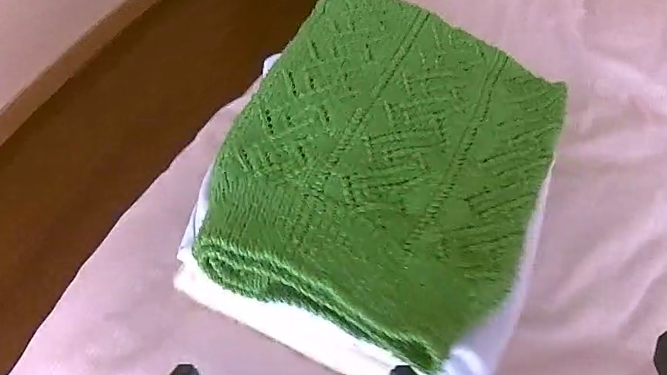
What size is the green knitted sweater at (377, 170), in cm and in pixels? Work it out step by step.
Real size ≈ 20.2 cm
Edges: (240, 114), (524, 232)
Size in pixels = √((524 - 240)² + (232 - 114)²) = 308 px
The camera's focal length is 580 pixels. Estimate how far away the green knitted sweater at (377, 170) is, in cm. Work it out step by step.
Distance = focal length × real size / size in pixels = 580 × 20.2 / 308 = 38.0 cm
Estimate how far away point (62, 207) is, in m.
1.178
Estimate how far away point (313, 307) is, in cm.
32.7
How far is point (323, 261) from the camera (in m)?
0.315
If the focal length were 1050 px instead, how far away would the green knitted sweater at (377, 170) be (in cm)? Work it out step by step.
Distance = focal length × real size / size in pixels = 1050 × 20.2 / 308 = 68.9 cm
